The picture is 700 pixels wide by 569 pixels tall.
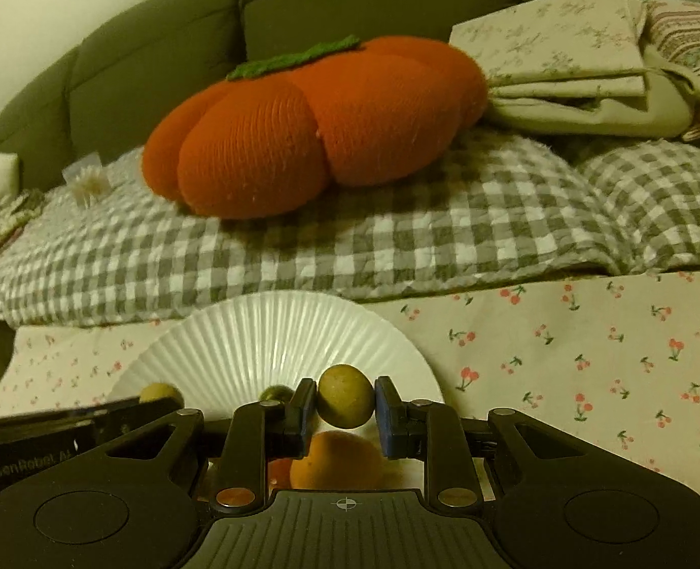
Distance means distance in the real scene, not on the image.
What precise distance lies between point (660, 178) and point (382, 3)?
0.584 m

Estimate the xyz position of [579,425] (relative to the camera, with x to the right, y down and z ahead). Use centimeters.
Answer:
(12.9, 7.8, 17.4)

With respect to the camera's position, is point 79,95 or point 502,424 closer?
point 502,424

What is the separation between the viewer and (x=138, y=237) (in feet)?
1.133

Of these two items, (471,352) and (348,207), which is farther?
(348,207)

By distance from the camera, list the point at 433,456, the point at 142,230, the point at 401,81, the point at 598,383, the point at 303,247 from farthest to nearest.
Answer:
1. the point at 142,230
2. the point at 303,247
3. the point at 401,81
4. the point at 598,383
5. the point at 433,456

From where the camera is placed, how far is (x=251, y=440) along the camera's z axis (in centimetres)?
7.7

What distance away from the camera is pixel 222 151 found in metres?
0.260

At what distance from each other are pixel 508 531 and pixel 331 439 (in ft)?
0.387

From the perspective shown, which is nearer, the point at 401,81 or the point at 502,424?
the point at 502,424

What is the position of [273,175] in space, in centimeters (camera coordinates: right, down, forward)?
(-5.5, -7.8, 26.1)

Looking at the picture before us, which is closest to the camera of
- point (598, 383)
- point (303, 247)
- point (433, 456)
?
point (433, 456)

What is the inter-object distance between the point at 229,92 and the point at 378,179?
17.2 cm

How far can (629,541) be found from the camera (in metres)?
0.036

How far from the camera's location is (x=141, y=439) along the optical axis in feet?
0.233

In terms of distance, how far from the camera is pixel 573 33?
0.324 metres

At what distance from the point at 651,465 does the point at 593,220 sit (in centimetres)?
18.9

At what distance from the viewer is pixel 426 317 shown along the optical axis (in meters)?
0.253

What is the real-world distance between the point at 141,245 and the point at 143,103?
622mm

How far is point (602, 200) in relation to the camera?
30.9 centimetres

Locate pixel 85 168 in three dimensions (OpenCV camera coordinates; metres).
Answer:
(-0.425, -0.191, 0.481)

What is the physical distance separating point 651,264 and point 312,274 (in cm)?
27.0

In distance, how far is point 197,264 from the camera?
313 mm
